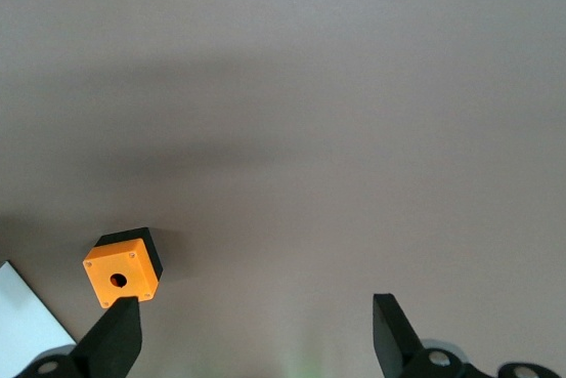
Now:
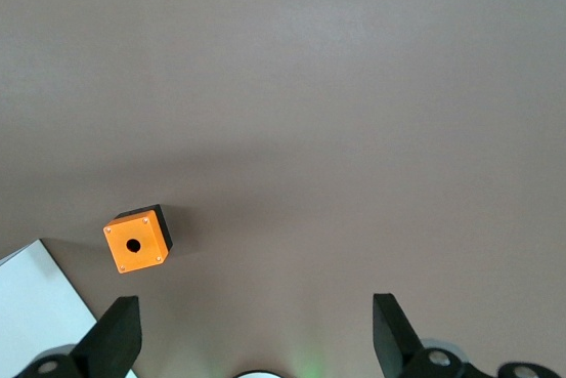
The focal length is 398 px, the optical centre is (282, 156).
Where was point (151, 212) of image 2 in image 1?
[139, 241]
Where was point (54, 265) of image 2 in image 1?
[28, 290]
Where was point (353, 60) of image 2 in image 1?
[380, 75]
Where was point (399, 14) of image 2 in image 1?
[439, 23]
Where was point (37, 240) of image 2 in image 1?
[5, 262]
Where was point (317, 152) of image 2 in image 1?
[330, 176]
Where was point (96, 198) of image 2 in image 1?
[73, 219]
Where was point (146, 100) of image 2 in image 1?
[131, 112]
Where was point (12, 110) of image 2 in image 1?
out of view
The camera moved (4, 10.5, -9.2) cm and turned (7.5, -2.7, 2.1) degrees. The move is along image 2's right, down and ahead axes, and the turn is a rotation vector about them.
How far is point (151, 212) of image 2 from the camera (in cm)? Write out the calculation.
Same point in image 1: (139, 241)
Lens distortion: small
Corrected for the turn = (139, 241) rotated by (-7.5, 2.7, -2.1) degrees = (159, 301)
Disparity in y = 301 - 212 = 89 px
Pixels from centre = 301 - 156 = 145 px
Depth = (focal length × move down - pixels from centre × move ahead) / disparity = (398 × 10.5 - 145 × (-9.2)) / 89 = (4179 - (-1334)) / 89 = 5513 / 89 = 61.9 cm
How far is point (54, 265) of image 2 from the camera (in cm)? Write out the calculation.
Same point in image 1: (28, 290)
Lens distortion: small
Corrected for the turn = (28, 290) rotated by (-7.5, 2.7, -2.1) degrees = (47, 355)
Disparity in y = 355 - 265 = 90 px
Pixels from centre = 355 - 156 = 199 px
Depth = (focal length × move down - pixels from centre × move ahead) / disparity = (398 × 10.5 - 199 × (-9.2)) / 90 = (4179 - (-1830.8)) / 90 = 6009.8 / 90 = 66.8 cm
